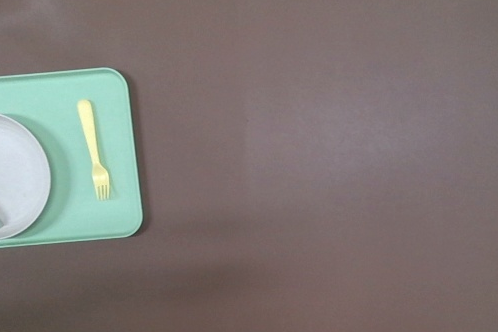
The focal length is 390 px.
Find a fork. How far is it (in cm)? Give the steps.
Pixel: (86, 114)
Endpoints: (84, 99), (105, 199)
Apparent span = √((105 − 84)² + (199 − 99)²) = 102 px
Physical span ≈ 16.0 cm
Distance = focal length × physical span ÷ apparent span = 390 × 16.0 ÷ 102 = 61.2 cm
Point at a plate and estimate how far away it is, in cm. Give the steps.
Pixel: (6, 159)
Endpoints: (6, 237), (7, 117)
Apparent span = √((7 − 6)² + (237 − 117)²) = 120 px
Physical span ≈ 18.8 cm
Distance = focal length × physical span ÷ apparent span = 390 × 18.8 ÷ 120 = 61.1 cm
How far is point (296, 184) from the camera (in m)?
0.62
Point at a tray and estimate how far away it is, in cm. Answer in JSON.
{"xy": [39, 100], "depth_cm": 60.2}
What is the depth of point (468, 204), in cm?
62.1
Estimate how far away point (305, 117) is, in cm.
60.9
